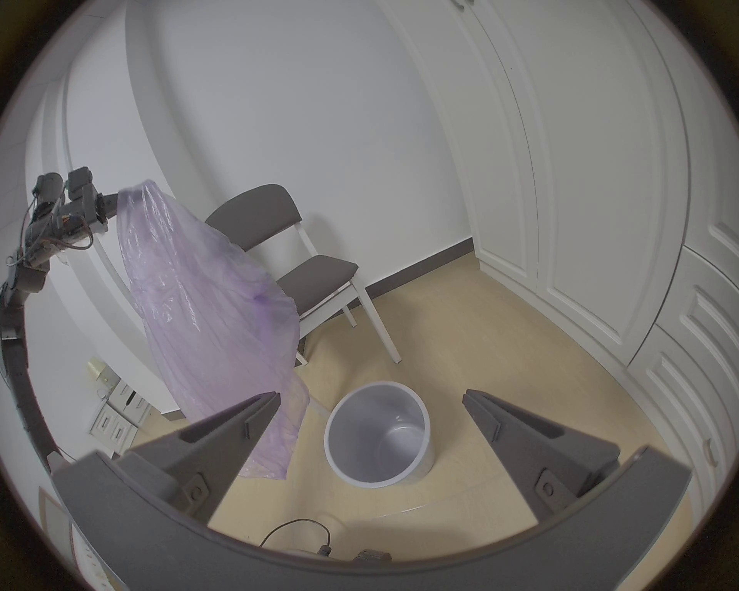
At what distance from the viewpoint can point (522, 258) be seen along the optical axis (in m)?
0.598

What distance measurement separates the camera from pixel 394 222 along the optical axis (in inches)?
39.41

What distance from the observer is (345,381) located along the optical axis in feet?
2.575

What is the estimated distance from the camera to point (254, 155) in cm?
72.8

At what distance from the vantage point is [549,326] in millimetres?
555

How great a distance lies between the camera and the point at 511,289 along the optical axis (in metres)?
0.768

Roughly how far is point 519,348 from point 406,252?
741 millimetres

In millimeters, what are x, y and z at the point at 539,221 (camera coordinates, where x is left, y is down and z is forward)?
(-504, -220, 446)

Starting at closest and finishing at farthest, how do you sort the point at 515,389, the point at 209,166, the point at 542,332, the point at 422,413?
the point at 422,413 → the point at 515,389 → the point at 542,332 → the point at 209,166

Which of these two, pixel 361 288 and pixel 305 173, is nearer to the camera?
pixel 361 288

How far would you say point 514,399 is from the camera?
45.2 centimetres

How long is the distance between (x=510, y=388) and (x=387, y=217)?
906 millimetres

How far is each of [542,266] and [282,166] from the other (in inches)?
44.31

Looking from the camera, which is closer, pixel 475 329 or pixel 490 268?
pixel 475 329

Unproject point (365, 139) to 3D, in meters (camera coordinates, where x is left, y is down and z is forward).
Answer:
(0.013, -0.732, 0.781)

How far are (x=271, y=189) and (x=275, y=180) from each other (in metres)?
0.186

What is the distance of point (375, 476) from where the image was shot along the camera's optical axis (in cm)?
40.9

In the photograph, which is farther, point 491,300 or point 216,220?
point 491,300

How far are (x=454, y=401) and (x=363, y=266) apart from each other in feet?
2.598

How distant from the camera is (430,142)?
0.820 m

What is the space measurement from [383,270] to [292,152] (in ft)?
2.517

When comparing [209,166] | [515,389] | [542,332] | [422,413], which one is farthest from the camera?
[209,166]

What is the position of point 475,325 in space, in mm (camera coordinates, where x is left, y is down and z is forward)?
(-431, 118, 729)
